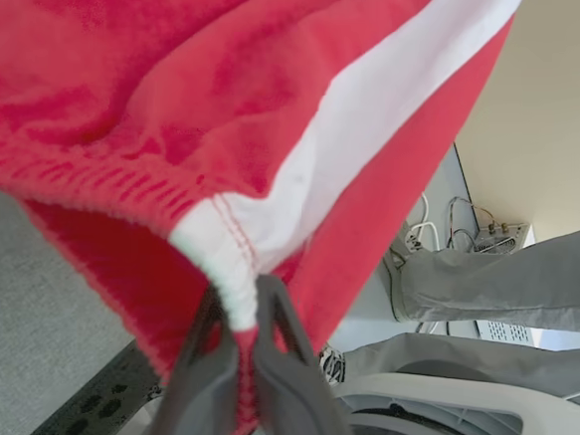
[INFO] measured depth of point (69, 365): 184 mm
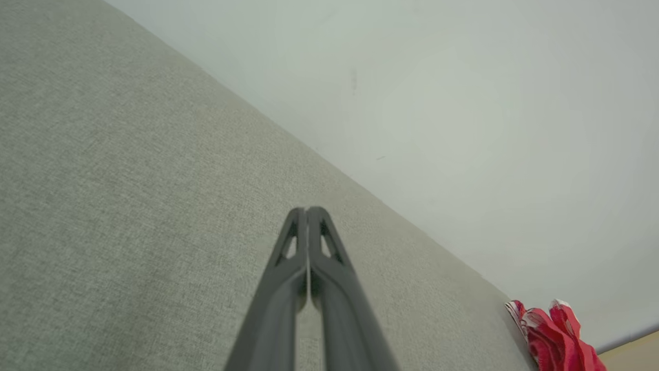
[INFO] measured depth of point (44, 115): 171 mm
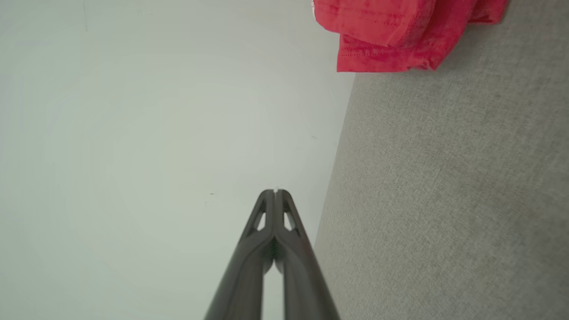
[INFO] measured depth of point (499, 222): 135 mm
